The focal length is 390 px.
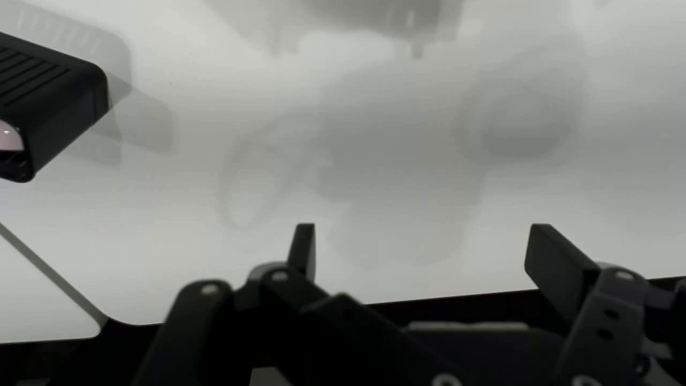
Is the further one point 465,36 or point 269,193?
point 269,193

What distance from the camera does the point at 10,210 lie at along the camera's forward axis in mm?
479

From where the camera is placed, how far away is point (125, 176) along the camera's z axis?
0.433 metres

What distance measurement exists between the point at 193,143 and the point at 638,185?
0.439 metres

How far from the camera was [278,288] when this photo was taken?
0.362 ft

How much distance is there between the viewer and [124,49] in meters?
0.338

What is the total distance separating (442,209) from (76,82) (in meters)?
0.358

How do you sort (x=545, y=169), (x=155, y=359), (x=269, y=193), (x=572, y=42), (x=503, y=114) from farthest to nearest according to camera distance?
(x=269, y=193), (x=545, y=169), (x=503, y=114), (x=572, y=42), (x=155, y=359)

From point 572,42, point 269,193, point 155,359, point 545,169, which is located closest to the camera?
point 155,359

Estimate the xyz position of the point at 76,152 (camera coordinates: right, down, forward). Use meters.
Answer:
(-0.285, -0.045, 0.417)

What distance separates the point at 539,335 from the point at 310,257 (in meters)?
0.072

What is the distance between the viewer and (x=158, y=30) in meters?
0.325

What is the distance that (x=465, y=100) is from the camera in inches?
13.42

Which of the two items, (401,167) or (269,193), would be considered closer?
(401,167)

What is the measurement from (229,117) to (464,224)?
27.1 centimetres

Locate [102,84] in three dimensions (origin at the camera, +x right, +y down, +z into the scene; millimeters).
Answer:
(-218, -99, 352)

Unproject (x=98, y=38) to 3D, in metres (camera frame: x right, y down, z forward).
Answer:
(-0.209, -0.133, 0.334)

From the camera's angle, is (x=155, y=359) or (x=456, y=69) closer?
(x=155, y=359)

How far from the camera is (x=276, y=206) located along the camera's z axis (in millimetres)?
444

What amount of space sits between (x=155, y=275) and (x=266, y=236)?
19.2 cm

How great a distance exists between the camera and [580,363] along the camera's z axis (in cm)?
7.4

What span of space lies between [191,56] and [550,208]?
0.376 m

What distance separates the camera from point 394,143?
0.376 meters
